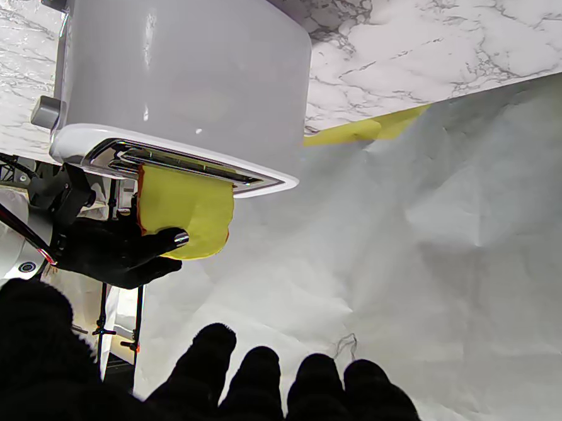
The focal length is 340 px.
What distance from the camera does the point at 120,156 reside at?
10.96 inches

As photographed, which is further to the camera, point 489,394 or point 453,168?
point 453,168

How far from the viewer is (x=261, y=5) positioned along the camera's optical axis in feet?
0.991

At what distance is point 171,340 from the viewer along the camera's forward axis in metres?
1.022

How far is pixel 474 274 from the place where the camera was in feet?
2.364

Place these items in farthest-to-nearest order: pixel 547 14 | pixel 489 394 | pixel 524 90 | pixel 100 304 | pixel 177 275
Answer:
pixel 100 304, pixel 177 275, pixel 524 90, pixel 489 394, pixel 547 14

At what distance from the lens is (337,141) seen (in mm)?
903

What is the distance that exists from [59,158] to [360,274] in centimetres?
73.4

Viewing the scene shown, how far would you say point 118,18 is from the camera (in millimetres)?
224

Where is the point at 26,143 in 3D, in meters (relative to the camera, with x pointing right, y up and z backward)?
(-0.597, 0.159, -0.747)

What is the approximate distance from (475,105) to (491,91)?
0.121 feet

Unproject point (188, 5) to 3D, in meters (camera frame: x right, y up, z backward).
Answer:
(-0.069, 0.151, -0.252)

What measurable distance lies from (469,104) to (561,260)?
0.375 m

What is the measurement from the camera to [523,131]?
73.0 centimetres

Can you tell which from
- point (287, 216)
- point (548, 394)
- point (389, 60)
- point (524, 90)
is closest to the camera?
point (389, 60)

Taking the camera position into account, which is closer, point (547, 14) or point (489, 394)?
point (547, 14)

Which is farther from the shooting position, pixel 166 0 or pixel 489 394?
pixel 489 394

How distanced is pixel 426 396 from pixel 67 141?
2.387 feet

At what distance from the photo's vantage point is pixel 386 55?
416 millimetres

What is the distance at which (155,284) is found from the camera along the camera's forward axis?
110.7 centimetres

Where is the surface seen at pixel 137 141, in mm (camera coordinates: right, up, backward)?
(-102, 49, -236)

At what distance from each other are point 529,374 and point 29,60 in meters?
0.882

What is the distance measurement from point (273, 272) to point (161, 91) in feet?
2.410
